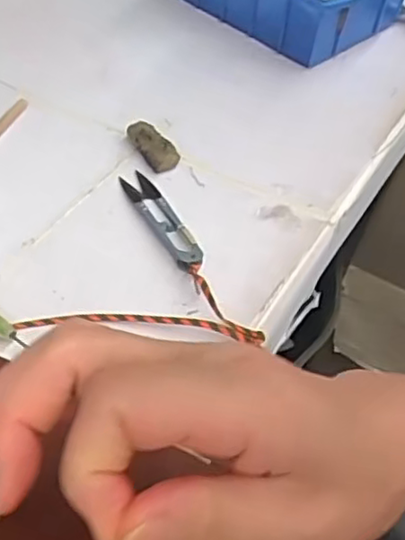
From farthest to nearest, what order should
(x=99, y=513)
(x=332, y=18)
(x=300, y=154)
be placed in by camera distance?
1. (x=332, y=18)
2. (x=300, y=154)
3. (x=99, y=513)

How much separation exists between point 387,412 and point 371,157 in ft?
1.071

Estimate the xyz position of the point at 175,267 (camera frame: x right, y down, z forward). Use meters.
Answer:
(-0.018, -0.001, 0.421)

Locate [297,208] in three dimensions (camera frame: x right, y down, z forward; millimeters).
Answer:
(66, -43, 468)

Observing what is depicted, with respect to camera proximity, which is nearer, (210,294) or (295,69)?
(210,294)

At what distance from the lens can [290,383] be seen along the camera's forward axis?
0.179m

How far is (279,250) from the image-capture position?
0.437 meters

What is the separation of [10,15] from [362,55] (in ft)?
1.134

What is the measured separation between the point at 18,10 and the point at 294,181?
0.370 m

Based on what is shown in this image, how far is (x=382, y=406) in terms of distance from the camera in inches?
8.59

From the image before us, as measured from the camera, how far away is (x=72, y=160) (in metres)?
0.497

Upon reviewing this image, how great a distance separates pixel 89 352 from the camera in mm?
177

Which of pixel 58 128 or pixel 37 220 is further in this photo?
pixel 58 128

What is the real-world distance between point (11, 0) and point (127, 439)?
62.4 centimetres

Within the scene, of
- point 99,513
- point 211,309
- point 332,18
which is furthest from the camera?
point 332,18

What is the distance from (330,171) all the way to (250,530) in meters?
0.350

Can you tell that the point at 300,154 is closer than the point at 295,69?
Yes

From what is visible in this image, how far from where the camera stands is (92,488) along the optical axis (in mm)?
159

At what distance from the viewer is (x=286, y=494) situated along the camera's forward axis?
0.180m

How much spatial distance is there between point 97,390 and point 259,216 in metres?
0.310

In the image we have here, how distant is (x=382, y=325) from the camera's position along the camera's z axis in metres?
0.981

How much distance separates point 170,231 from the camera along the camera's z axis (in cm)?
44.1

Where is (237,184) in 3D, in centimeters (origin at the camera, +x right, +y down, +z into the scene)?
(2.5, -6.3, 48.7)
